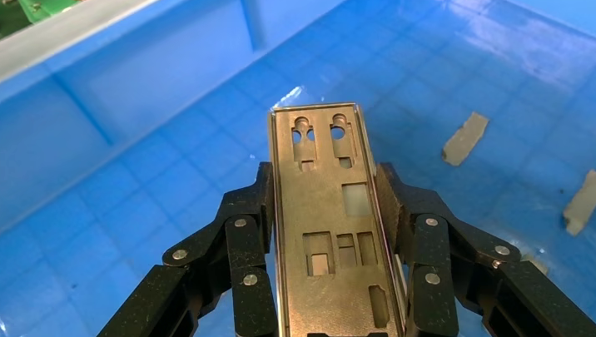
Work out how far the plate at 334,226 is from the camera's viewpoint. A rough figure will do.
The depth is 0.15 meters.
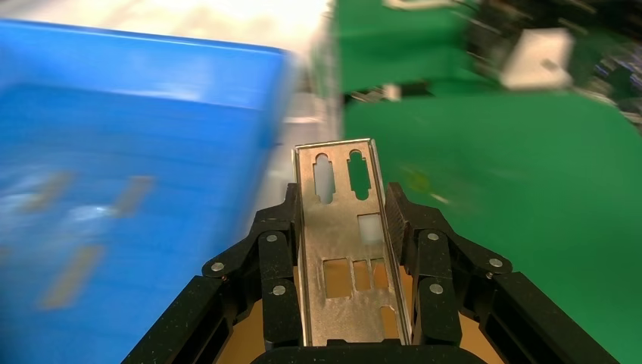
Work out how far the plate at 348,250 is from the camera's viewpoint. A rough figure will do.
The depth is 0.15 meters.
